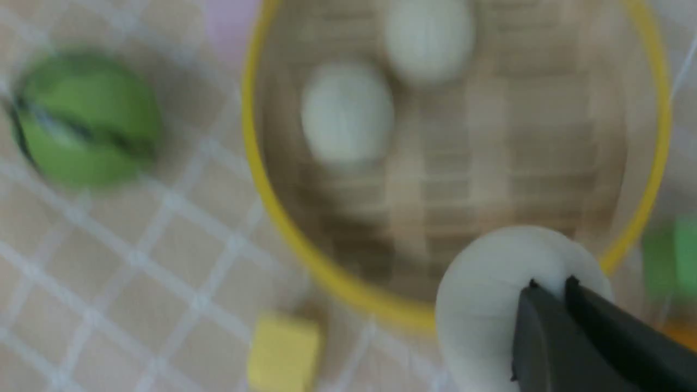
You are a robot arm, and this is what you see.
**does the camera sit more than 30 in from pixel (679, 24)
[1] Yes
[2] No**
2

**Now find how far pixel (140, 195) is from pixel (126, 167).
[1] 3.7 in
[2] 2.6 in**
2

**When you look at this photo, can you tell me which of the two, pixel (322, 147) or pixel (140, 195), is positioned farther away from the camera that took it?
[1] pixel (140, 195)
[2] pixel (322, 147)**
1

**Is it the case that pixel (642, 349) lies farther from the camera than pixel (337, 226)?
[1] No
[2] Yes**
1

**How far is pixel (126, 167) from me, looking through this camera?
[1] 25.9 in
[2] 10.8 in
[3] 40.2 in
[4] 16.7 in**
2

